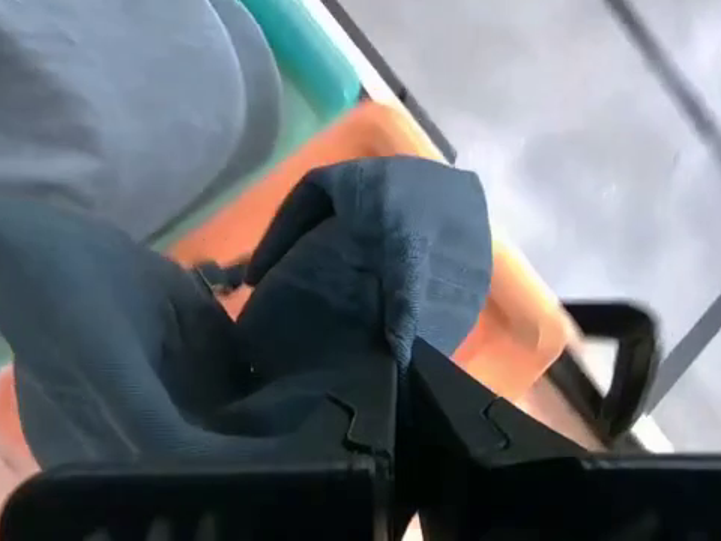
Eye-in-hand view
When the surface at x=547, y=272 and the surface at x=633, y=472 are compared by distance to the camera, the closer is the surface at x=633, y=472.
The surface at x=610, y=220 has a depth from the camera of 140.1cm.
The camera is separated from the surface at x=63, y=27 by 21.2cm.
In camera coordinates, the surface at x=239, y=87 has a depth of 27.5cm.
